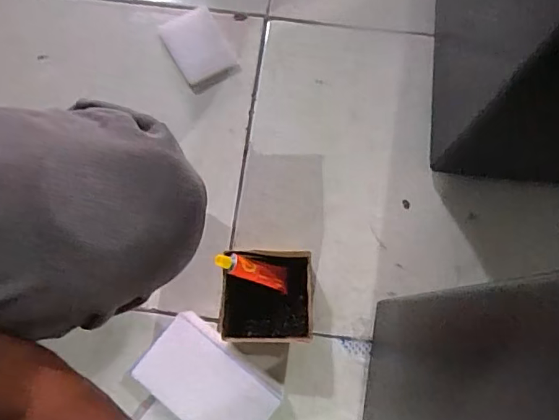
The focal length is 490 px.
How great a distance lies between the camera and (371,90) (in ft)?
2.016

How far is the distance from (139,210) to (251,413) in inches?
12.19

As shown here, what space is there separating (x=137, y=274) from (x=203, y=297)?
32.7cm

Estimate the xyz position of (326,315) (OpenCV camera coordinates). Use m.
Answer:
(0.054, 0.121, 0.563)

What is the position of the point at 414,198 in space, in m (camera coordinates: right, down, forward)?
(0.162, -0.014, 0.586)

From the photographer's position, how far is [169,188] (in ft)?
0.839

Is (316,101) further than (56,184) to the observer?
Yes

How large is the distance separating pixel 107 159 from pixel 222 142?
1.200 feet

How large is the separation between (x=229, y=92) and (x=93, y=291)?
0.420m

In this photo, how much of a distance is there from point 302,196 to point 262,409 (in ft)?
0.808

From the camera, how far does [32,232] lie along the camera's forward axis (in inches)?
9.21

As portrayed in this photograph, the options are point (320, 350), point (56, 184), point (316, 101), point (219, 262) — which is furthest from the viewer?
point (316, 101)

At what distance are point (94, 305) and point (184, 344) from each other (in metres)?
0.254

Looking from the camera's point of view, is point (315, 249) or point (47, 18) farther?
point (47, 18)

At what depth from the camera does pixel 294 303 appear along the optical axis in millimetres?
547

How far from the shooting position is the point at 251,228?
1.928 feet

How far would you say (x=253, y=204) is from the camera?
0.593 metres

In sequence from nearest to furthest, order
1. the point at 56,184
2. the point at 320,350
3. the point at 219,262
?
the point at 56,184
the point at 219,262
the point at 320,350

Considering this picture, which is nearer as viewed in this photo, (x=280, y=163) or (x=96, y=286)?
(x=96, y=286)

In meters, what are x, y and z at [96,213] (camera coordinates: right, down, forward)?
(-0.087, 0.002, 0.231)

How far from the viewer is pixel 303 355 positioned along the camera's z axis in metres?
0.554

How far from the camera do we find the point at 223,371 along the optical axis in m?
0.488

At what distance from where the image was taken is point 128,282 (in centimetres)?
24.8
